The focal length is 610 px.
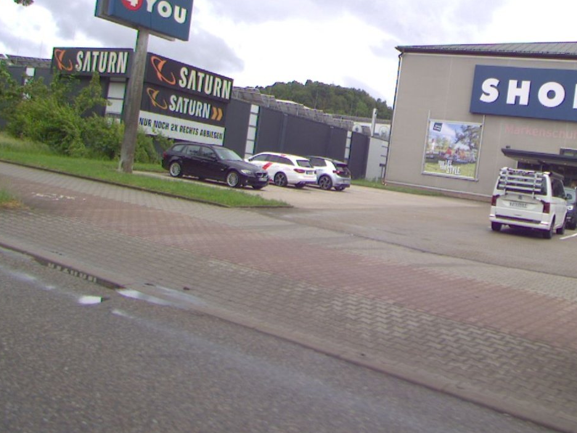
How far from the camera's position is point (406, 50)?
4406 cm

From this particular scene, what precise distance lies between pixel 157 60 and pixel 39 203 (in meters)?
26.2

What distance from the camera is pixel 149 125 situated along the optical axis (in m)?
38.2

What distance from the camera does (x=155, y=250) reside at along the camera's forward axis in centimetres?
920

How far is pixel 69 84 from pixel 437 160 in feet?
79.0

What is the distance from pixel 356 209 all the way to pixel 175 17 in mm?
8926

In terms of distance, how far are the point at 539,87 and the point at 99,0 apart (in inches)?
1138

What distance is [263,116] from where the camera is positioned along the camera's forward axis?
47.6m

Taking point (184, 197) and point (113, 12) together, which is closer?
point (184, 197)

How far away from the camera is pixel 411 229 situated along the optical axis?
16.0m

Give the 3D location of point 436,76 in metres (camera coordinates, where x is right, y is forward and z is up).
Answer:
(10.76, 42.78, 9.84)

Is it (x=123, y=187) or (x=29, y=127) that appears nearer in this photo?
(x=123, y=187)

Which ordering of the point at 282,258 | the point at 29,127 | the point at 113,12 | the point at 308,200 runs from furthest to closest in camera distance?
1. the point at 29,127
2. the point at 308,200
3. the point at 113,12
4. the point at 282,258

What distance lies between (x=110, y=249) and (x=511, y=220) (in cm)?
1221

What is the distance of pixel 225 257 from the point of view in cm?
904

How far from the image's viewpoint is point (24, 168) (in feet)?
70.8

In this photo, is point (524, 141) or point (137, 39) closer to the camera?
point (137, 39)

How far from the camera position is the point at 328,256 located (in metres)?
10.0

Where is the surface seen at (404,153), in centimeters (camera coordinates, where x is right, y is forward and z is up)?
(862, 4421, 446)

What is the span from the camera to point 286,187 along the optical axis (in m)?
28.8

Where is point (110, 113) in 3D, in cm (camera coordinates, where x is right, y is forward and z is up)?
(-1056, 3924, 610)

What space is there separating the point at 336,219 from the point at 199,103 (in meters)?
26.8

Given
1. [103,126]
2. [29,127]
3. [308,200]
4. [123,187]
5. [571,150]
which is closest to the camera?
[123,187]
